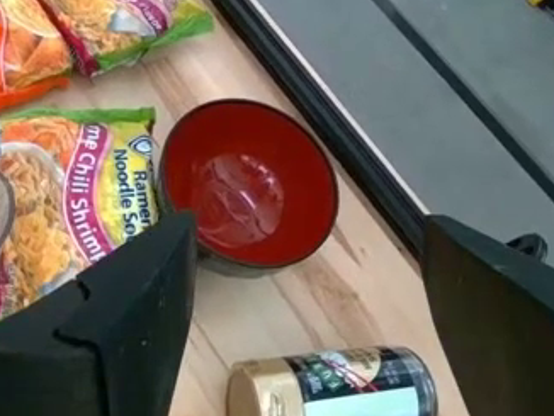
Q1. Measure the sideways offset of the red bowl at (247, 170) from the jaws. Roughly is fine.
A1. Left by 2 cm.

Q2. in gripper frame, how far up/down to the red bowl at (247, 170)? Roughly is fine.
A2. Down by 9 cm.

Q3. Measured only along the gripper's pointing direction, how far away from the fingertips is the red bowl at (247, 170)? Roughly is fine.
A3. Around 25 cm.

